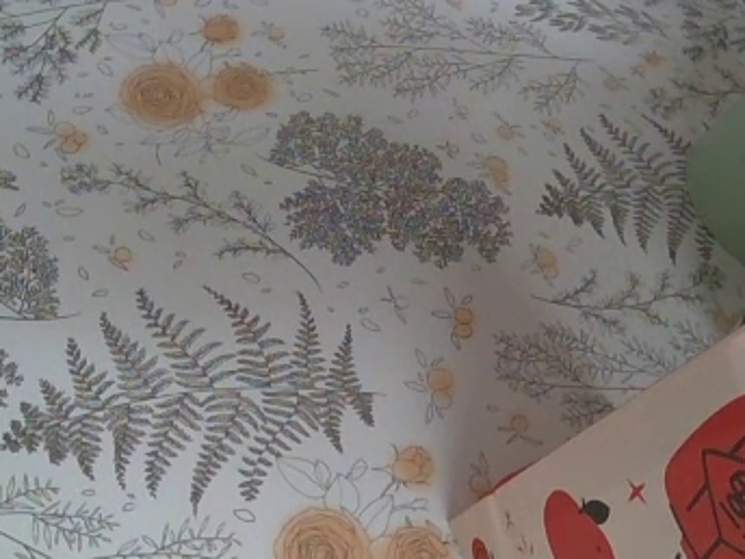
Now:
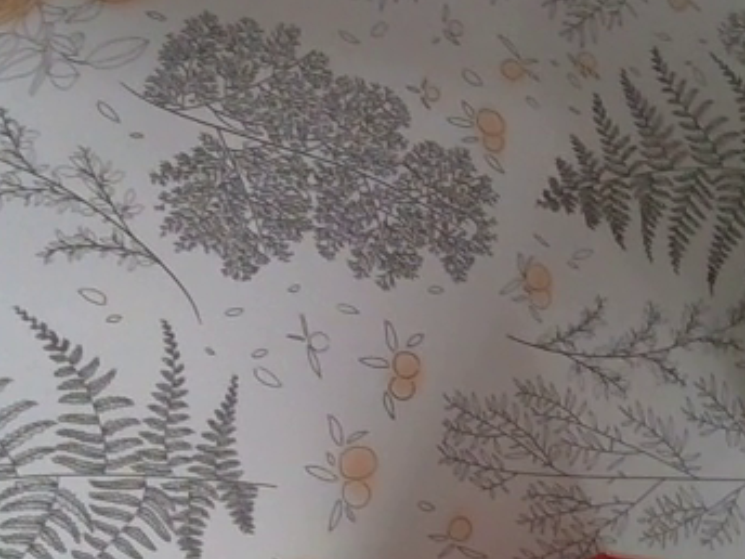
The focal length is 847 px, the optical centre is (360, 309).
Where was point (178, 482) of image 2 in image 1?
[319, 392]
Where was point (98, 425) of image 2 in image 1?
[263, 356]
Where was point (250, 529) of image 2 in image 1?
[371, 423]
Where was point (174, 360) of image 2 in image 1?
[307, 315]
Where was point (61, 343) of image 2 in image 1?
[234, 306]
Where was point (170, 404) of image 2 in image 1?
[308, 342]
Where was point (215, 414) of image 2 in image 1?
[339, 349]
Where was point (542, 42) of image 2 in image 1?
[522, 115]
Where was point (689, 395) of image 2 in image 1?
[672, 333]
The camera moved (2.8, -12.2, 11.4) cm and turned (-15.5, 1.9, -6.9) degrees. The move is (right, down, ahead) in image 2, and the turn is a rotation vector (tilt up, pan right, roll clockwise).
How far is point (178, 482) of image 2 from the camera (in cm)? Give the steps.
In image 1: (319, 392)
Lens distortion: small
Corrected for the turn = (319, 392) rotated by (15.5, -1.9, 6.9) degrees = (294, 154)
Shift in y = 154 - 482 = -328 px
Pixels from centre = 154 - 309 = -155 px
Depth = (focal length · move down - pixels from centre · move ahead) / shift = (847 · (-12.2) - (-155) · 11.4) / (-328) = (-10333.4 - (-1767)) / (-328) = -8566.4 / (-328) = 26.1 cm
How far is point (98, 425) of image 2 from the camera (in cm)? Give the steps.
In image 1: (263, 356)
Lens distortion: small
Corrected for the turn = (263, 356) rotated by (15.5, -1.9, 6.9) degrees = (241, 110)
Shift in y = 110 - 425 = -315 px
Pixels from centre = 110 - 309 = -199 px
Depth = (focal length · move down - pixels from centre · move ahead) / shift = (847 · (-12.2) - (-199) · 11.4) / (-315) = (-10333.4 - (-2268.6)) / (-315) = -8064.8 / (-315) = 25.6 cm
